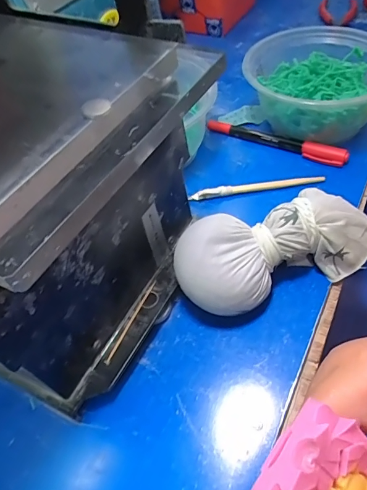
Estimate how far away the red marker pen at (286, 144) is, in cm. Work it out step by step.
Edge pixels: (208, 128), (348, 159)
Physical size across the line of sight ≈ 13.3 cm
Size in pixels = √((348 − 208)² + (159 − 128)²) = 143 px
Focal length ≈ 390 px
Depth = focal length × physical size / size in pixels = 390 × 13.3 / 143 = 36.3 cm
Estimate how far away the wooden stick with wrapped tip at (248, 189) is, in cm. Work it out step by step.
Edge pixels: (188, 197), (324, 177)
Physical size across the line of sight ≈ 11.7 cm
Size in pixels = √((324 − 188)² + (197 − 177)²) = 137 px
Depth = focal length × physical size / size in pixels = 390 × 11.7 / 137 = 33.3 cm
